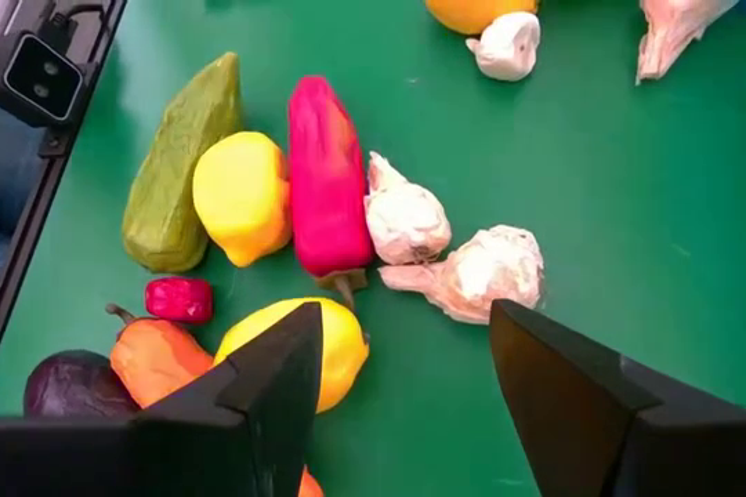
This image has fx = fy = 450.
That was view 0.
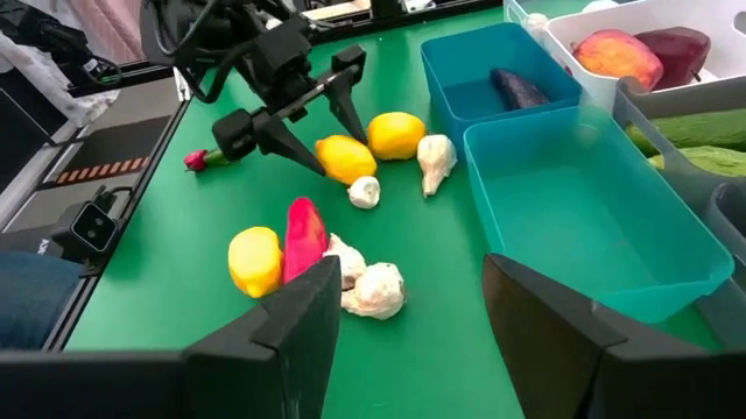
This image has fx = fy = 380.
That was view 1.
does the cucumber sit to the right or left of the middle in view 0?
left

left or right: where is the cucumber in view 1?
right

